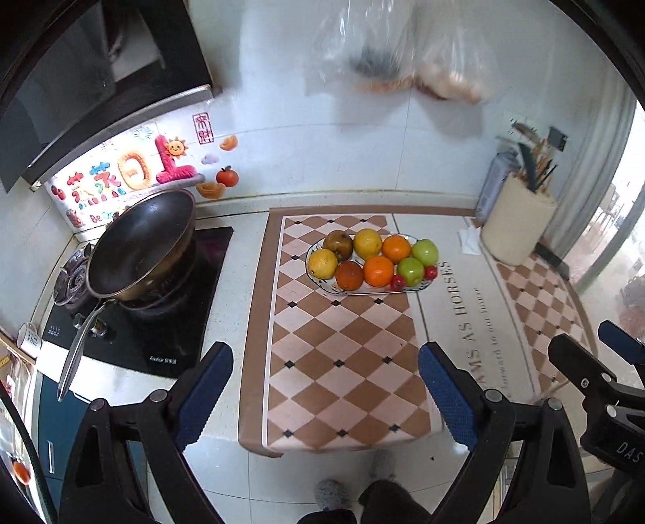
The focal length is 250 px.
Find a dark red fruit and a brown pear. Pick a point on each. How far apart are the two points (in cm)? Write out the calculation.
Dark red fruit: pixel (349, 275), depth: about 44.5 cm
Brown pear: pixel (338, 244), depth: about 47.8 cm
Offset in the image plane: about 6.2 cm
Depth offset = 47.8 - 44.5 = 3.3 cm
Total distance = sqrt(offset in the image plane^2 + depth offset^2) = sqrt(6.2^2 + 3.3^2) = 7.0 cm
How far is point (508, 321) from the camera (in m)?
0.427
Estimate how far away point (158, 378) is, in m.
0.368
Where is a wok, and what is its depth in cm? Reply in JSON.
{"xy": [140, 246], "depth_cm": 49.2}
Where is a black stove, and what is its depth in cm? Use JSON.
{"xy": [132, 334], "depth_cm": 41.8}
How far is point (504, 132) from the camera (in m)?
0.451
